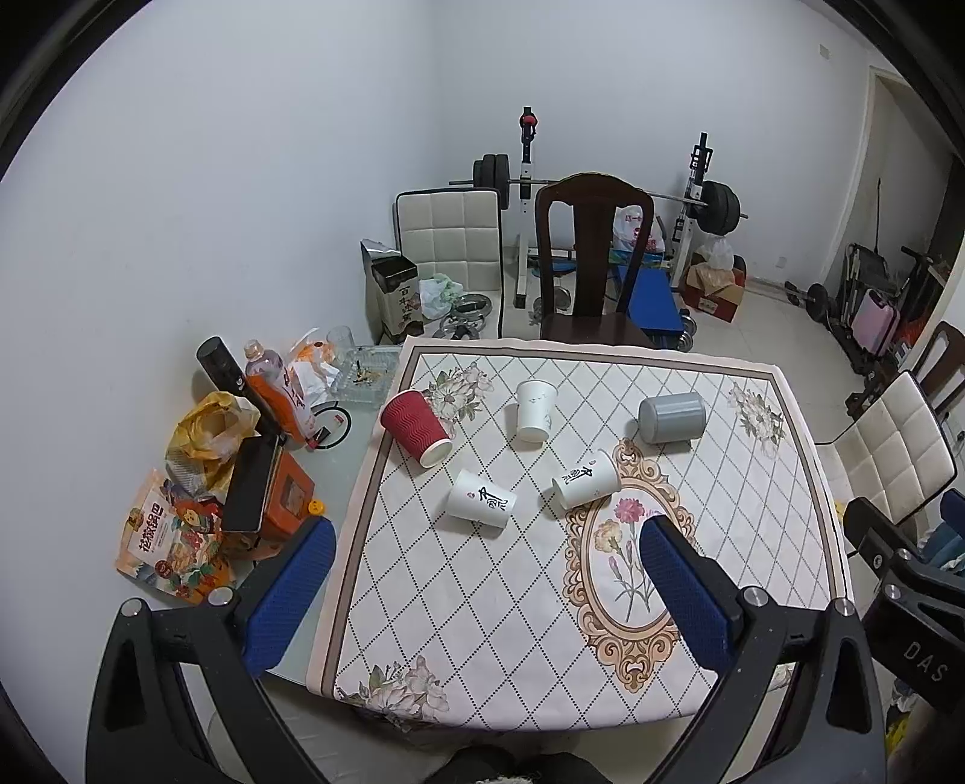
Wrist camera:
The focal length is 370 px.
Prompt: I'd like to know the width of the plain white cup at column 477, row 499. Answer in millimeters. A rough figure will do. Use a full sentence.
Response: The plain white cup at column 477, row 499 is approximately 59 mm in width.

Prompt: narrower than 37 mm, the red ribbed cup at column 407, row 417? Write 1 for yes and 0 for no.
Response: 0

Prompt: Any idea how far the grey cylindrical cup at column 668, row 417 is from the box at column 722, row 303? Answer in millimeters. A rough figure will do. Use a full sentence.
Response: Measured point to point, the grey cylindrical cup at column 668, row 417 and the box at column 722, row 303 are 1858 mm apart.

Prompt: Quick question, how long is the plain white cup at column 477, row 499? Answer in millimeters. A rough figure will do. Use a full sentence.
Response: The maximum extent of the plain white cup at column 477, row 499 is roughly 86 mm.

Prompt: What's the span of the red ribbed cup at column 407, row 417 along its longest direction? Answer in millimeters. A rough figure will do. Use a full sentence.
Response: Taking its longest dimension, the red ribbed cup at column 407, row 417 measures about 125 mm.

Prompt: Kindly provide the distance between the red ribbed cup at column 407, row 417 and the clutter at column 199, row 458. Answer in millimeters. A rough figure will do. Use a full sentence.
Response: The vector from the red ribbed cup at column 407, row 417 to the clutter at column 199, row 458 has a length of 338 mm.

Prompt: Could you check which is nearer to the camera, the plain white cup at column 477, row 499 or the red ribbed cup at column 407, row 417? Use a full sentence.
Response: In the depth comparison of the plain white cup at column 477, row 499 and the red ribbed cup at column 407, row 417, the closer one is the plain white cup.

